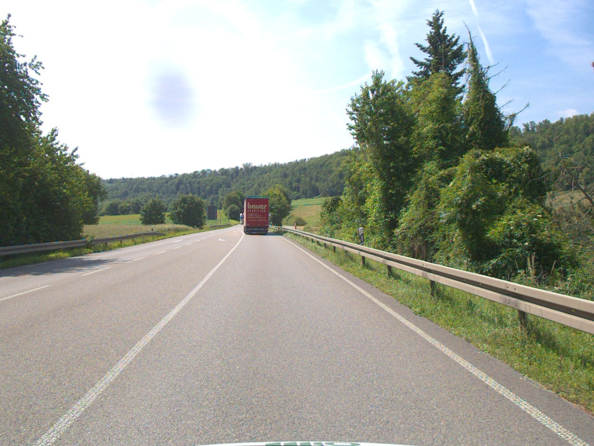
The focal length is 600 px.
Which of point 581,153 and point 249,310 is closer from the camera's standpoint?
point 249,310

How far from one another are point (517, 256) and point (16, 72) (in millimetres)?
22190

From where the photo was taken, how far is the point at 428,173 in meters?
28.6

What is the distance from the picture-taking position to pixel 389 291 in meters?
13.2

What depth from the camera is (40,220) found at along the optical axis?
34.0 m

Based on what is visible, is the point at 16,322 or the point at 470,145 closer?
the point at 16,322

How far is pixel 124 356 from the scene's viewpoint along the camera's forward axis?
6719 millimetres

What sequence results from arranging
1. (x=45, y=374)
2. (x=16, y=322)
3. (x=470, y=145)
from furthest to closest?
(x=470, y=145) > (x=16, y=322) > (x=45, y=374)

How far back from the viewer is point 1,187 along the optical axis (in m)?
27.9

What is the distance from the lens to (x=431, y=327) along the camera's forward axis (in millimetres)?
8919

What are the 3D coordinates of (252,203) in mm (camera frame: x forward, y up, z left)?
(65001, 2036, 4851)

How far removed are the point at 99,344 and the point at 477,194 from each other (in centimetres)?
1688

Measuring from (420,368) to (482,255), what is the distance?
16688 mm

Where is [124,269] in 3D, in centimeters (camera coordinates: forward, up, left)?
(1914, -143, 554)

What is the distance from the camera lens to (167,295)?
12359mm

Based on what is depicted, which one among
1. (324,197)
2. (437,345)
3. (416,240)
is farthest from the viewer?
(324,197)

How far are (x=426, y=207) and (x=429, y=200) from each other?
30 cm

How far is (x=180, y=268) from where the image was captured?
63.2 ft

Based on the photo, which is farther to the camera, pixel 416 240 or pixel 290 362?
pixel 416 240

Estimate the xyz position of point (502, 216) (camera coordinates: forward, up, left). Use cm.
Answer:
(2303, 22, -780)

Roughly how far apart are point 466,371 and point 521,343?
144cm

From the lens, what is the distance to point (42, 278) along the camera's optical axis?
17108 millimetres

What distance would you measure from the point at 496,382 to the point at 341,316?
4.17 m
